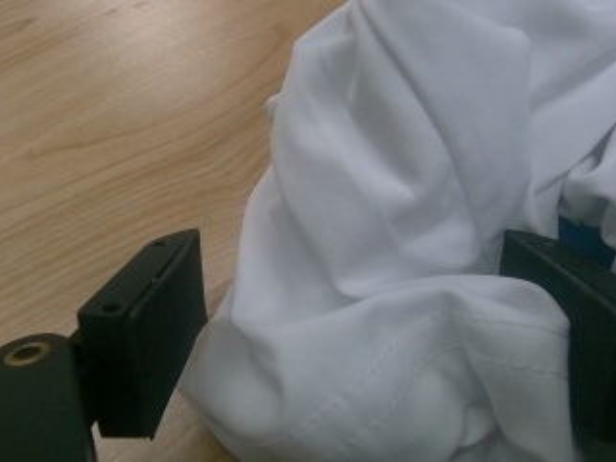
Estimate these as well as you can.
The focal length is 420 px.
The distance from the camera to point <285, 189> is 3.4 in.
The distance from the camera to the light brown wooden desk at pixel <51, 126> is 5.4 in.
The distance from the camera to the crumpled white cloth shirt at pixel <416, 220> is 3.4 in.
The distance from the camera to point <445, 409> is 3.0 in.
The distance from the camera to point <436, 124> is 3.2 in.
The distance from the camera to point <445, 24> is 3.2 in.
